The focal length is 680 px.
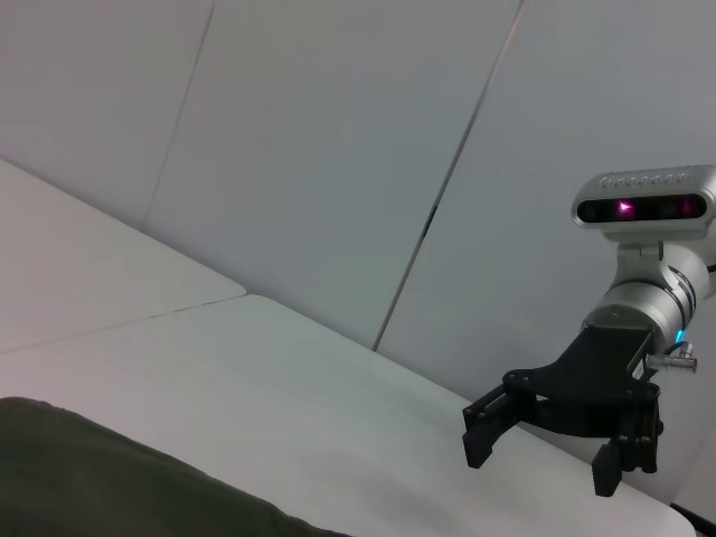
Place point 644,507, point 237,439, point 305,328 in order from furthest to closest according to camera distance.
point 305,328, point 644,507, point 237,439

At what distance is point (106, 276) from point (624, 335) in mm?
556

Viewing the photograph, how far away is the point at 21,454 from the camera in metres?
0.429

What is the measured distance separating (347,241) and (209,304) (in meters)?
0.204

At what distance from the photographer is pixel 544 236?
83.0cm

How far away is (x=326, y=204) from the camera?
91.4 centimetres

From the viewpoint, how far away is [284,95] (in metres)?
0.913

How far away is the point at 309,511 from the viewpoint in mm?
497

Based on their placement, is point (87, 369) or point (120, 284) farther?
point (120, 284)

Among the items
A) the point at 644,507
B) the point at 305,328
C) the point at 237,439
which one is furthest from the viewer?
the point at 305,328

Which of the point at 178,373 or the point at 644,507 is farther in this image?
the point at 644,507

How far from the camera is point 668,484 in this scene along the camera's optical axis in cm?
81.2

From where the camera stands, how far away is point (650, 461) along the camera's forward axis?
0.432 metres

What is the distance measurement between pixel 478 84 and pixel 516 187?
5.26 inches

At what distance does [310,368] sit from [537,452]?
27.8cm

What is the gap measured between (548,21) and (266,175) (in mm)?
403

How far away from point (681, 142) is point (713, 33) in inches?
4.74

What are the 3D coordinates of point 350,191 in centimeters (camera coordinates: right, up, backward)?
(-0.1, 10.8, -90.1)

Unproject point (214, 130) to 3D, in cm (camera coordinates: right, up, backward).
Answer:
(-19.0, 19.9, -95.2)

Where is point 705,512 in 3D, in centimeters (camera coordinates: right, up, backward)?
(41.4, -28.1, -80.4)

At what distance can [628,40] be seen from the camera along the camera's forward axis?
776 mm

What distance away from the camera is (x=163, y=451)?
19.60 inches

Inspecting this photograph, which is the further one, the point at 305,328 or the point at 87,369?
the point at 305,328
